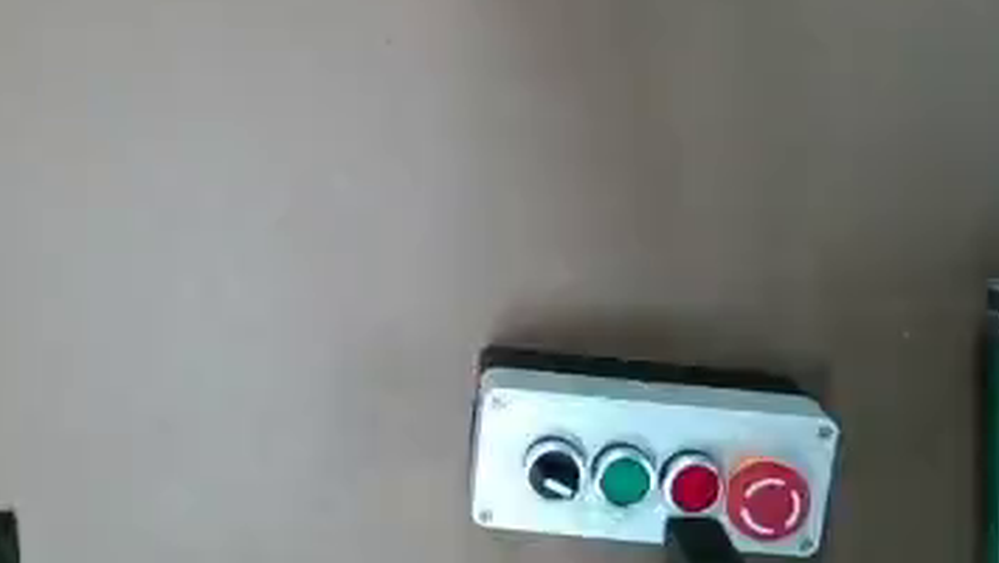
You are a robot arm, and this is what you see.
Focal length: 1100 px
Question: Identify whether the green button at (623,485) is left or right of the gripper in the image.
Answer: right

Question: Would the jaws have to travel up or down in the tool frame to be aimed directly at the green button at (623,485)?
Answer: down

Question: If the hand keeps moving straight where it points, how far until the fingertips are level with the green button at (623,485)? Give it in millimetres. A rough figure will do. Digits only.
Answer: 346

